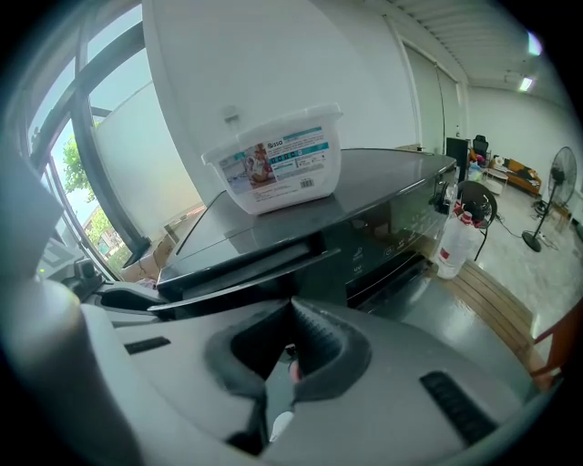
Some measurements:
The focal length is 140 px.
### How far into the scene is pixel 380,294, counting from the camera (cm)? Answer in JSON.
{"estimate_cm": 17.8}

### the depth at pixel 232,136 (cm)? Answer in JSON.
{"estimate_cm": 67.5}

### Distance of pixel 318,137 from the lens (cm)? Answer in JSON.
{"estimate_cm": 12.0}

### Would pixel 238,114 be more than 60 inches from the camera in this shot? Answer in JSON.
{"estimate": false}

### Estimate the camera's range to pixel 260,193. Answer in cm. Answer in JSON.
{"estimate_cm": 16.0}

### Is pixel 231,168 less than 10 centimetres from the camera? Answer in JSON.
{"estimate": false}

